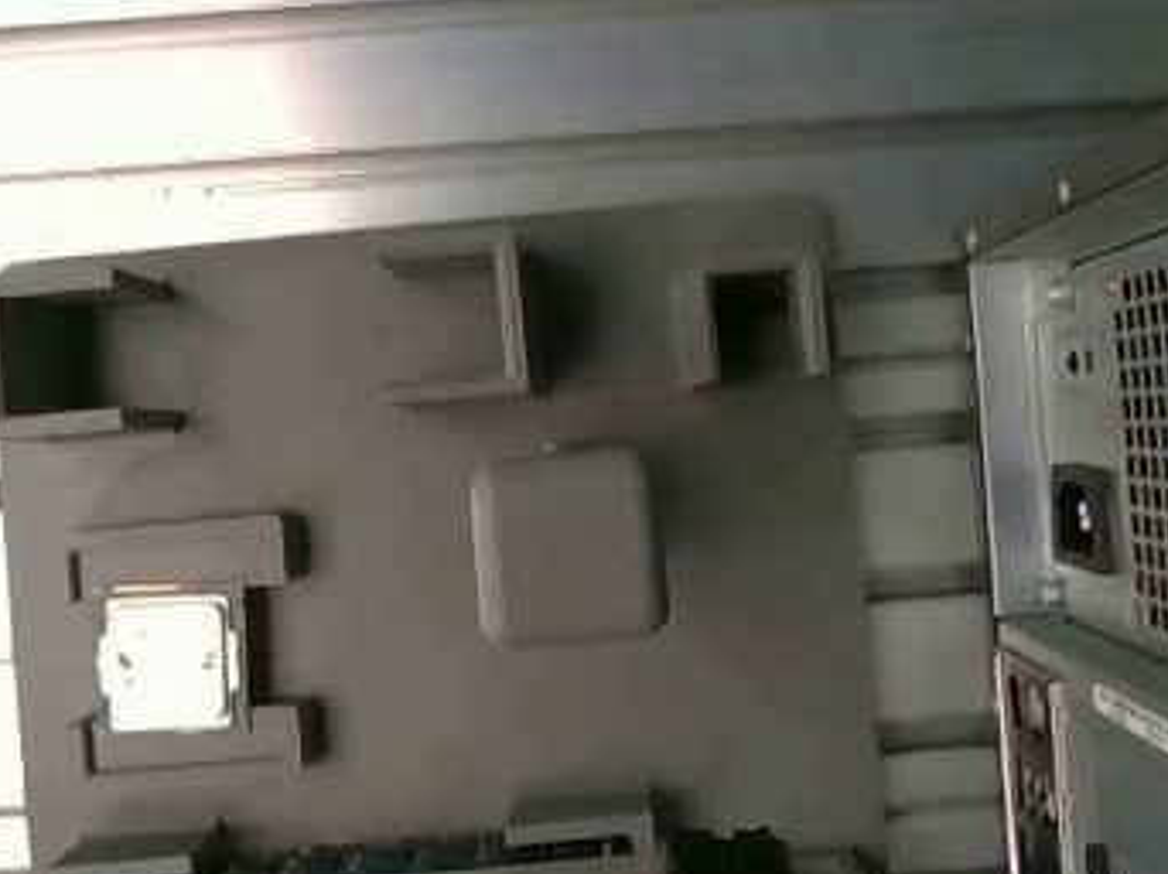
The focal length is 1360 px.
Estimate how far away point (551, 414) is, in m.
0.348
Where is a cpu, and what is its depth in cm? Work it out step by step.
Position in the image: (169, 664)
Endpoints: (97, 665), (240, 665)
Size in pixels = 240 - 97 = 143 px
Physical size ≈ 3.5 cm
Distance from the camera = focal length × physical size / size in pixels = 1360 × 3.5 / 143 = 33.3 cm
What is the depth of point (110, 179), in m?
0.357
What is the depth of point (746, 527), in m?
0.348
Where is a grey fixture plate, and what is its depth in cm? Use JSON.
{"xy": [350, 561], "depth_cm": 34.6}
